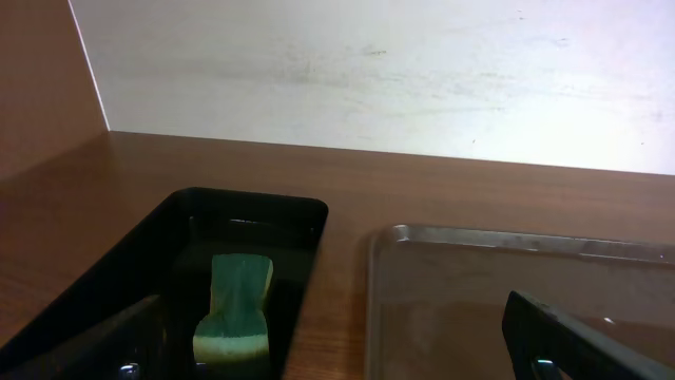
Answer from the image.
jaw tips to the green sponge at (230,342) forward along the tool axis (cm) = 10
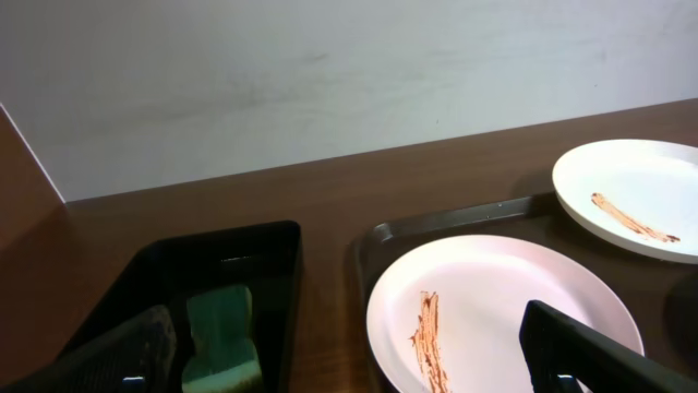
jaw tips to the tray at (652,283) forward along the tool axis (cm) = 16
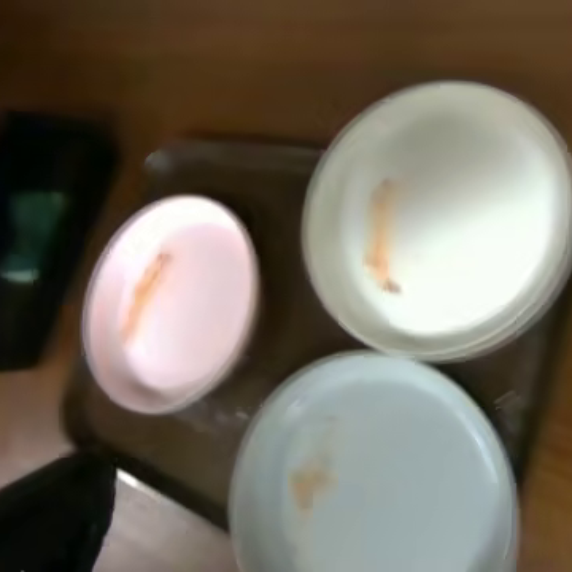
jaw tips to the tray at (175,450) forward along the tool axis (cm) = 26
